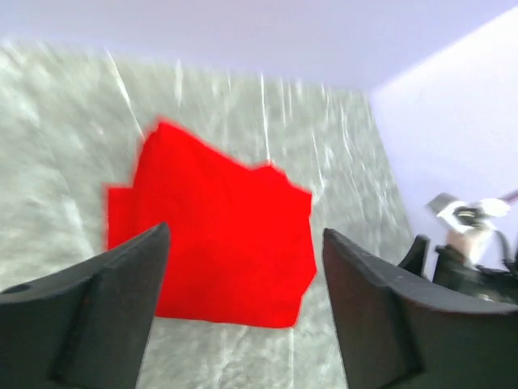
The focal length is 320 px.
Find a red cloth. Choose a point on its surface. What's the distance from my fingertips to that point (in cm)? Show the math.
Where the fingertips would meet: at (245, 234), depth ≈ 14.9 cm
Red cloth: at (241, 267), depth ≈ 39.7 cm
Forward = object depth - fingertip depth = 39.7 - 14.9 = 24.8 cm
Right of the fingertips ≈ -1.4 cm
Down from the fingertips ≈ 7.1 cm
Straight-line distance = √(forward² + right² + down²) = √(24.8² + (-1.4)² + 7.1²) = 25.8 cm
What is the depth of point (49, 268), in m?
0.282
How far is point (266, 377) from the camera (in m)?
0.385
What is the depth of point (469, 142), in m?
0.617
